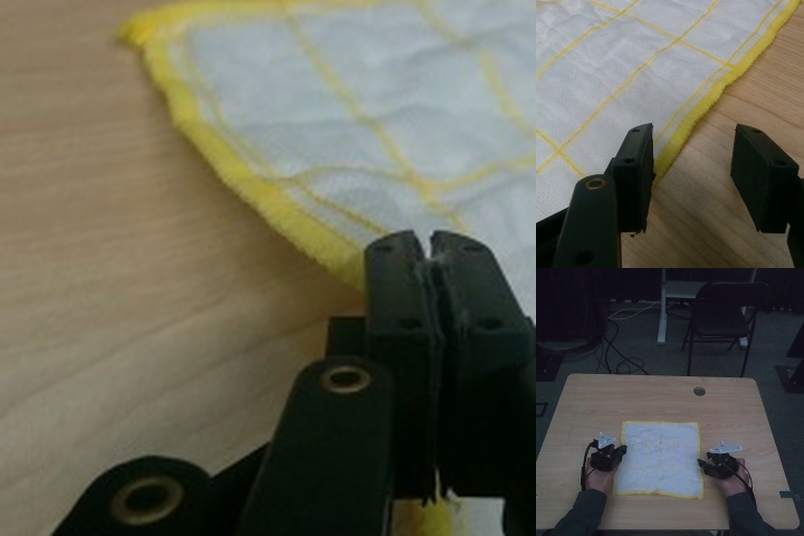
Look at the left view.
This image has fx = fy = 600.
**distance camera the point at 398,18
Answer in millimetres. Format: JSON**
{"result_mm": 199}

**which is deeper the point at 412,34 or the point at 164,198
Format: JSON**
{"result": "point at 412,34"}

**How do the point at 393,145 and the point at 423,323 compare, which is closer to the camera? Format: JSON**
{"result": "point at 423,323"}

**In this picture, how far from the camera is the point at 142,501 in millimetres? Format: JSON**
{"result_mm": 63}

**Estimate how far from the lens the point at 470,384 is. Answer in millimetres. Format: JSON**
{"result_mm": 76}

